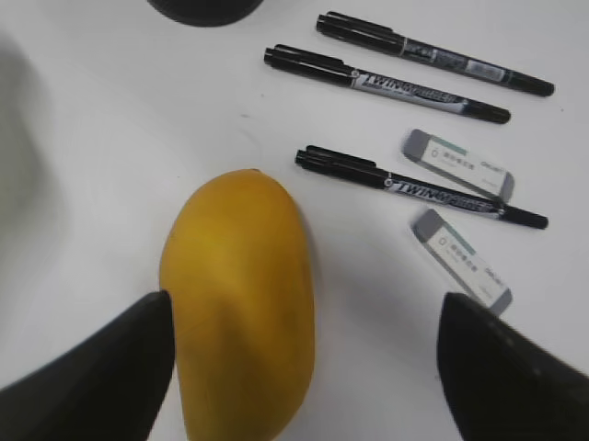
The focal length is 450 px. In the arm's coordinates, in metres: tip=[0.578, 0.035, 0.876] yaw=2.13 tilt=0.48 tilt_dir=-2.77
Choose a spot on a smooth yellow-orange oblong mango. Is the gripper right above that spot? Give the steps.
Smooth yellow-orange oblong mango: at (236, 268)
Where the gripper would land: (286, 300)
Gap right in the picture ~ -0.019 m
Gap up in the picture ~ 0.012 m
Picture right, in the arm's axes = (cos(yaw), sin(yaw)) = (cos(2.13), sin(2.13)) = (-0.531, 0.848)
Picture up, in the arm's axes = (-sin(yaw), cos(yaw)) = (-0.848, -0.531)
Move = gap right * picture right + gap up * picture up = -0.019 * (-0.531, 0.848) + 0.012 * (-0.848, -0.531) = (0.000, -0.022) m
New position = tip + move = (0.578, 0.035) + (0.000, -0.022) = (0.578, 0.013) m
Length of the move = sqrt(0.000**2 + (-0.022)**2) = 0.022 m
Lined up (within 0.02 m)? 0.022 >= 0.02, so no
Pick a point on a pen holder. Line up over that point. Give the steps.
Pen holder: at (195, 13)
Where the gripper would land: (286, 300)
Gap right in the picture ~ -0.044 m
Gap up in the picture ~ 0.139 m
Picture right, in the arm's axes = (cos(yaw), sin(yaw)) = (cos(2.13), sin(2.13)) = (-0.531, 0.848)
Picture up, in the arm's axes = (-sin(yaw), cos(yaw)) = (-0.848, -0.531)
Move = gap right * picture right + gap up * picture up = -0.044 * (-0.531, 0.848) + 0.139 * (-0.848, -0.531) = (-0.095, -0.111) m
New position = tip + move = (0.578, 0.035) + (-0.095, -0.111) = (0.483, -0.076) m
Length of the move = sqrt((-0.095)**2 + (-0.111)**2) = 0.146 m
Lined up already (within 0.02 m)? 0.146 >= 0.02, so no
